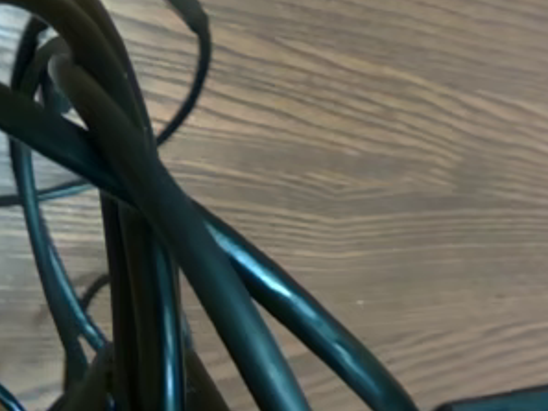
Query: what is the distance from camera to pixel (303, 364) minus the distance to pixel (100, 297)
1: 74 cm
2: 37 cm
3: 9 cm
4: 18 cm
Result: 3
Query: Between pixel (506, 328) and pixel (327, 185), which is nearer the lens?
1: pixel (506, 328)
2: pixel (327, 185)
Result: 2
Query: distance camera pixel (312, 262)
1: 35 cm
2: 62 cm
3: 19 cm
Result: 1
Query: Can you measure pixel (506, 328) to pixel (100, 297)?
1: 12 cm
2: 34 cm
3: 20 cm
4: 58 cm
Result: 2
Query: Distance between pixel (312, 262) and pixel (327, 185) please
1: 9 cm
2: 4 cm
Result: 2
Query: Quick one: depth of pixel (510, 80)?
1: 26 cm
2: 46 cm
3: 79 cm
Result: 2
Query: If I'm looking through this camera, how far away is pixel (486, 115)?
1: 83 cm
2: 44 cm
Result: 2
